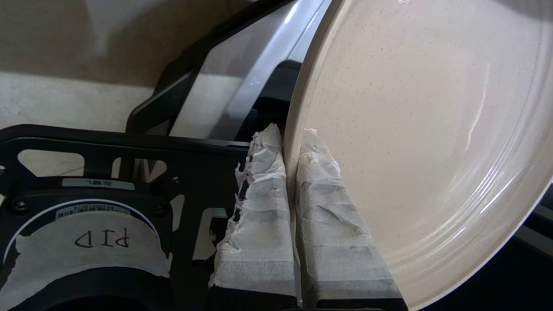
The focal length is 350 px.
Estimate the true distance between pixel (x=200, y=96) and pixel (x=176, y=31). Measure in inches.
=> About 9.5 inches, straight-line.
Estimate the true distance between pixel (x=94, y=212) and pixel (x=157, y=225). Measure in inches.
=> About 1.6 inches, straight-line.
Estimate the true distance between pixel (x=35, y=77) and pixel (x=498, y=152). Measure in inches.
=> About 25.5 inches, straight-line.
Let me know the depth of pixel (x=35, y=77). Measure in inches.
=> 21.8 inches, roughly.
Camera-wise, pixel (x=157, y=225) or pixel (x=19, y=107), which is closer?
=> Pixel (x=157, y=225) is the nearer one.
What distance is pixel (x=176, y=31) from the camera at? Measure in inches.
=> Depth: 24.2 inches.
